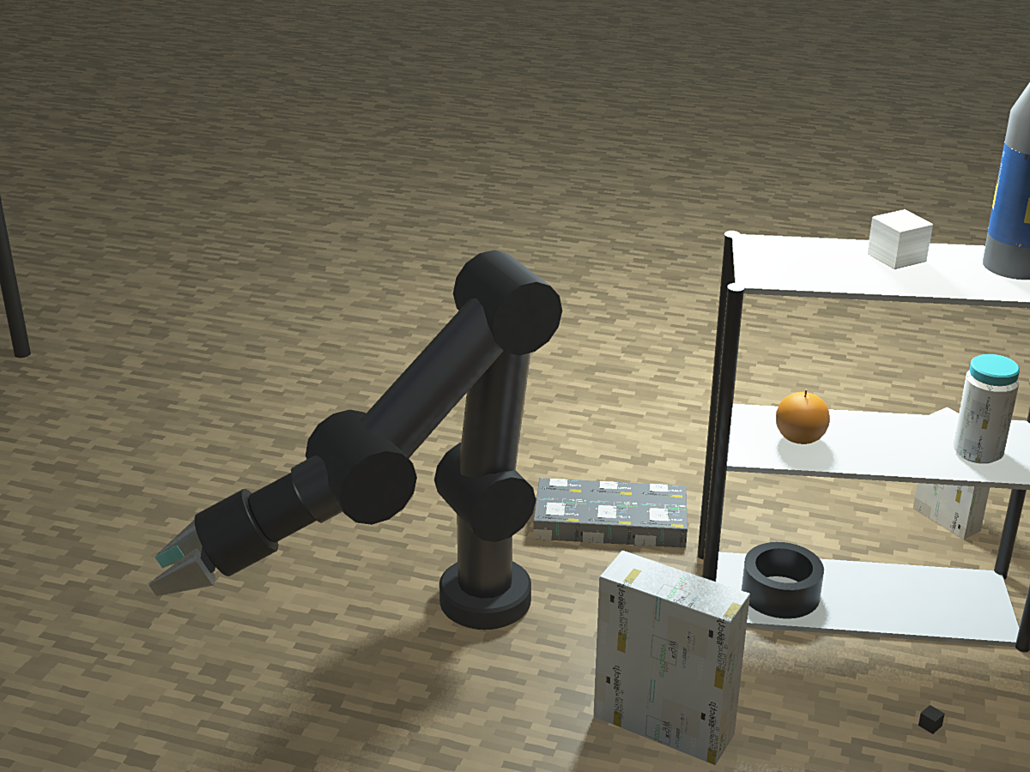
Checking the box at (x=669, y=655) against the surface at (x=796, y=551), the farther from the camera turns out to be the surface at (x=796, y=551).
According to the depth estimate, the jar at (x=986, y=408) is 166 centimeters from the camera.
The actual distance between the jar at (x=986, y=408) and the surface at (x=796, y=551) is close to 34 centimeters.
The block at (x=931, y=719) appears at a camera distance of 165 centimeters.
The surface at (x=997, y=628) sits 181 centimeters from the camera.
